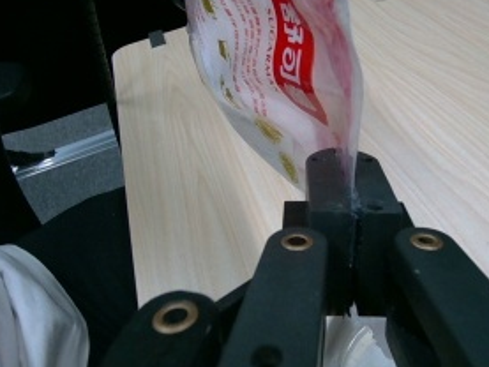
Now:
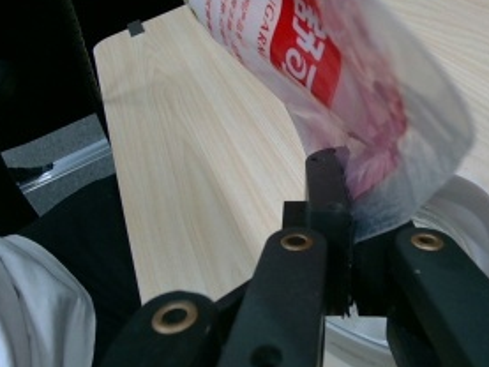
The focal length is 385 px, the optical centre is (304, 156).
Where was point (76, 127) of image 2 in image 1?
[82, 116]
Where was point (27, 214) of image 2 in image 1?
[28, 216]
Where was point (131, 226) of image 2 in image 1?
[137, 259]
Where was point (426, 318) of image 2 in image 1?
on the gripper
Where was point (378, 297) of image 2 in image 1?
on the gripper
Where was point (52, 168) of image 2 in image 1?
[53, 155]
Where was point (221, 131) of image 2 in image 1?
[237, 164]
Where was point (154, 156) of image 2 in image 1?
[166, 182]
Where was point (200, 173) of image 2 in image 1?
[212, 209]
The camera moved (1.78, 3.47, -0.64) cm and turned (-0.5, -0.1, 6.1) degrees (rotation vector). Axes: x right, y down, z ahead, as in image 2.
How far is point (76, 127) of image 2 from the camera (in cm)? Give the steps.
Match in image 1: (82, 116)
Lens distortion: small
Without the rotation = (82, 116) rotated by (0.5, 0.1, -6.1) degrees = (80, 136)
Shift in y = 136 - 127 = 9 px, too small to triangulate
Depth by eye: about 145.4 cm
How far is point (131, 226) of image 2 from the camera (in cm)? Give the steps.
Match in image 1: (137, 259)
Lens distortion: small
Without the rotation = (137, 259) rotated by (0.5, 0.1, -6.1) degrees = (150, 272)
Shift in y = 272 - 226 = 46 px
Pixels from centre = 272 - 156 = 116 px
Depth = (focal length * move down - pixels from centre * move ahead) / shift = (385 * 3.47 - 116 * (-0.64)) / 46 = (1335.95 - (-74.24)) / 46 = 1410.19 / 46 = 30.7 cm
